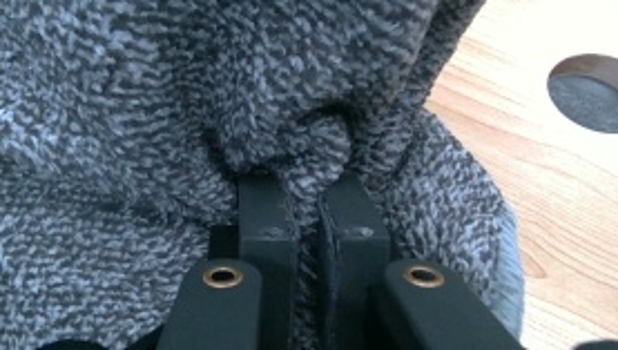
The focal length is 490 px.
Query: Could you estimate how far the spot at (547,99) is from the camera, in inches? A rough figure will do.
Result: About 10 inches
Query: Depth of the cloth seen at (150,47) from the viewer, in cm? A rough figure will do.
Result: About 7 centimetres
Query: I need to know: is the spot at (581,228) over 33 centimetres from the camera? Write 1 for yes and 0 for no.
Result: 0
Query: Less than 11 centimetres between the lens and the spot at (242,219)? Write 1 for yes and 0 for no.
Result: 1
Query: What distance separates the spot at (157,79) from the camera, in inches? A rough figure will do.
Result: About 3 inches
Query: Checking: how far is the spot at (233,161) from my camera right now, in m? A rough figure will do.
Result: About 0.09 metres
